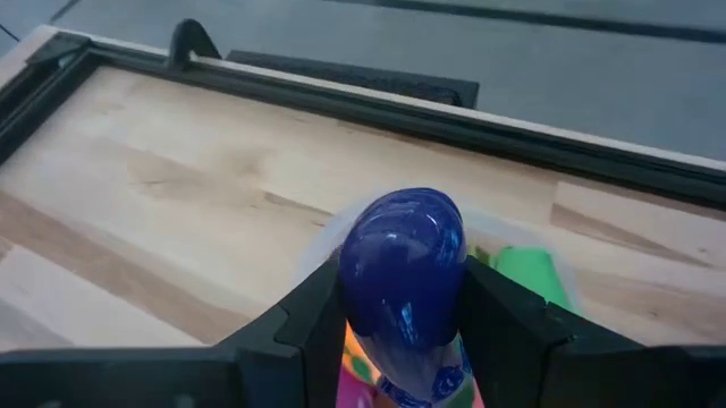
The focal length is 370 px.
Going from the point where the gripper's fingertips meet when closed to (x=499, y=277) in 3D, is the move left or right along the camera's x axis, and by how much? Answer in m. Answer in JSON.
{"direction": "right", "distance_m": 0.022}

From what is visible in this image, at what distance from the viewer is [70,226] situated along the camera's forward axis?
0.350 meters

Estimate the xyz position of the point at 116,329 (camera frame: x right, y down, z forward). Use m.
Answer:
(-0.198, 0.098, 0.291)

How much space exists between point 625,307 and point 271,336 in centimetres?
26.4

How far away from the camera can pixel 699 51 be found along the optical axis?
4.527 feet

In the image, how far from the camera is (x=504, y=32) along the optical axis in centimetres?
161.2

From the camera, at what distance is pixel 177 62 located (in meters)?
0.408

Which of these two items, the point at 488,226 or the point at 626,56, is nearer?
the point at 488,226

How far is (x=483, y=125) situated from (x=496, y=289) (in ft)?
0.839

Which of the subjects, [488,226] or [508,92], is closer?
[488,226]

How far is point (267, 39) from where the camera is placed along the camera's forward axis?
6.210ft

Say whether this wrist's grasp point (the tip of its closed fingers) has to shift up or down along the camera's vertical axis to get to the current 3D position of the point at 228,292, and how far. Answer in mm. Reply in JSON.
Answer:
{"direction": "down", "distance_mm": 50}

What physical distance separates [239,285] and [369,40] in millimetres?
1687

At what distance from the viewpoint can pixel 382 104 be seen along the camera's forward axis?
343mm

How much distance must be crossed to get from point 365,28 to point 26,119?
161.7 centimetres

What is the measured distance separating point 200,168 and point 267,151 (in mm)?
69

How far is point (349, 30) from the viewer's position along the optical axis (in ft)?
5.940

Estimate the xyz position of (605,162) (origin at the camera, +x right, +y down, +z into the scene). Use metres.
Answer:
(0.184, -0.034, 0.281)

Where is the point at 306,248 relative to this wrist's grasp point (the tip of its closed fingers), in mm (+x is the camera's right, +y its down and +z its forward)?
(-57, 16, 189)

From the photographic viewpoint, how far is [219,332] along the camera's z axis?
0.276m

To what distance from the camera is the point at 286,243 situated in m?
0.304

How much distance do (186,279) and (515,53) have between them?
1.617m

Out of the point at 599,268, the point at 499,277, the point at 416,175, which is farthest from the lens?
the point at 416,175

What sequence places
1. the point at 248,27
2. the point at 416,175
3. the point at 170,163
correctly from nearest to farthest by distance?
the point at 416,175, the point at 170,163, the point at 248,27

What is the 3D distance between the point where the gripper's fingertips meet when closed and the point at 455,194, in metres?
0.204

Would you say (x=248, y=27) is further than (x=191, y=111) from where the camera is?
Yes

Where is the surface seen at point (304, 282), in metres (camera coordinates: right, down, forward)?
(-0.014, 0.018, 0.085)
